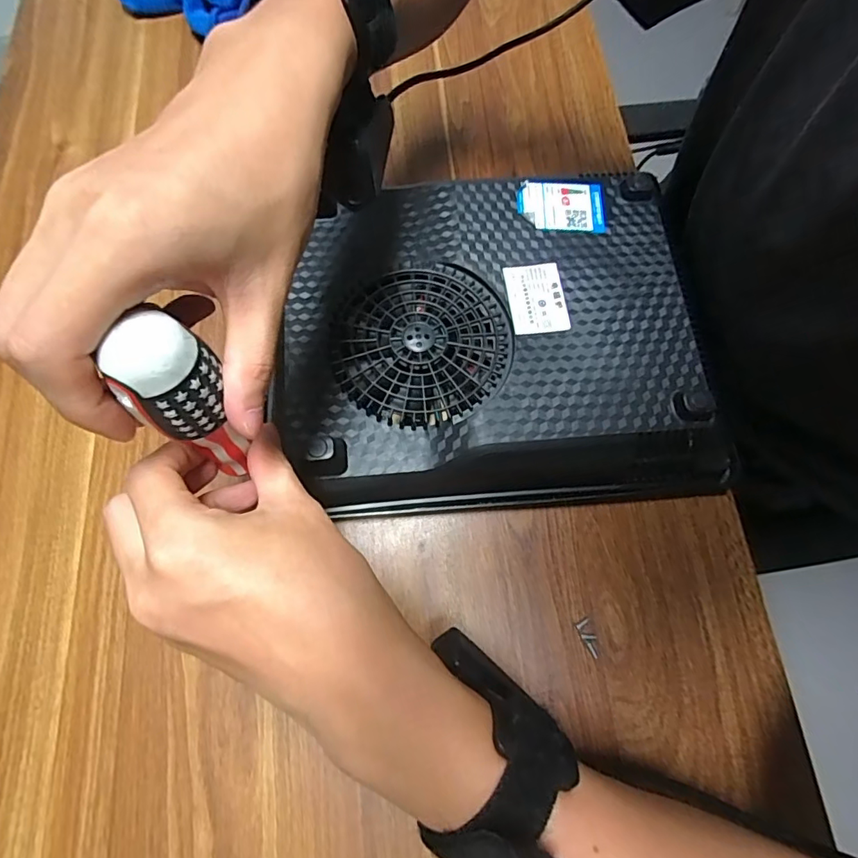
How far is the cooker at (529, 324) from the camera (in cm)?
37.2
